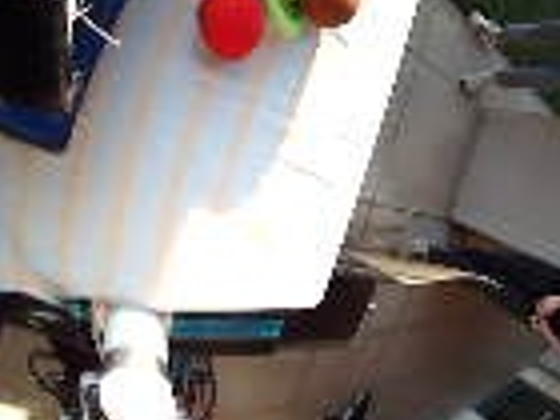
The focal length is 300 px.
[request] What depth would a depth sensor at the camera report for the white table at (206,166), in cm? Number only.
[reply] 40
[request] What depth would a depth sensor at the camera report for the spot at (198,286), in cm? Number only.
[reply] 46
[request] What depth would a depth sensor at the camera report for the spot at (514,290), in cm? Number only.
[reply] 126
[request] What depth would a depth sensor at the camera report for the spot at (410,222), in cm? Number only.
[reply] 166
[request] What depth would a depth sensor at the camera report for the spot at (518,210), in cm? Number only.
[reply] 136
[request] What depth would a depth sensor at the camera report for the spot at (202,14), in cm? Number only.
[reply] 29
